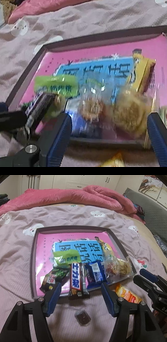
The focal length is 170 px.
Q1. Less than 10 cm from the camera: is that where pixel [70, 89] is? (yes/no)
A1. no

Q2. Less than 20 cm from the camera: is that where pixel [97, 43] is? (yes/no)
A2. no

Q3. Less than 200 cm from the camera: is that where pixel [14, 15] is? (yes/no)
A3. yes

